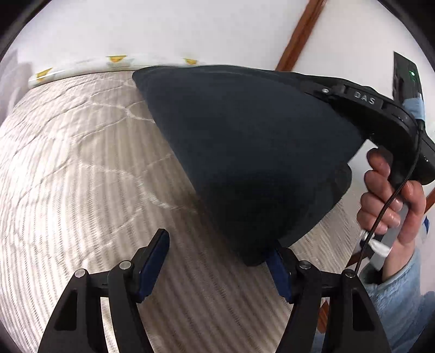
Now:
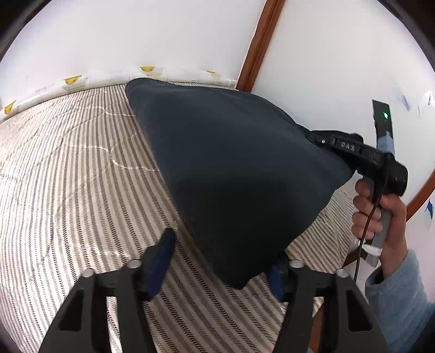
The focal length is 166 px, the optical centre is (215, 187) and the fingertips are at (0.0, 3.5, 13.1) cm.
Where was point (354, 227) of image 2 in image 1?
[362, 213]
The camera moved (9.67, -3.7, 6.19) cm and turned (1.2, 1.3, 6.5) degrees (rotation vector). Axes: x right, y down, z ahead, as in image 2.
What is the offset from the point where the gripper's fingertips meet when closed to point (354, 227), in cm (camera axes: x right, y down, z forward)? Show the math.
Match in image 1: (362, 213)
Lens distortion: too large to triangulate
Depth by eye: about 15.1 cm
Right of the camera: about 17.8 cm
Down from the camera: about 5.2 cm
From the fingertips = (right, down, depth) - fingertips = (17.8, 5.2, 15.1) - (0.0, 3.5, 13.1) = (17.8, 1.7, 2.0) cm
Between the fingers? no
